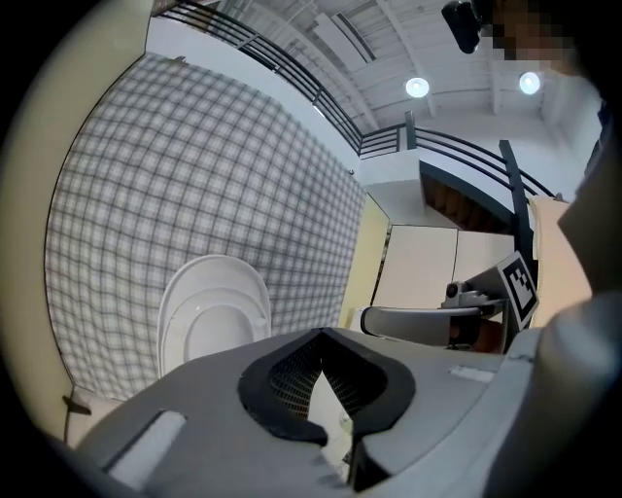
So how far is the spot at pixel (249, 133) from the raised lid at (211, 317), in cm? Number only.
76.5
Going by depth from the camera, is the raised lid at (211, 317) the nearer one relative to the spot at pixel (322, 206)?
yes
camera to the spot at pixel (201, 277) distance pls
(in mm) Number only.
352
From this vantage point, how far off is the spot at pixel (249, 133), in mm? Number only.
538
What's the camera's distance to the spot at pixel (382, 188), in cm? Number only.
220.7
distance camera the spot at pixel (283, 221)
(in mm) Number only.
738
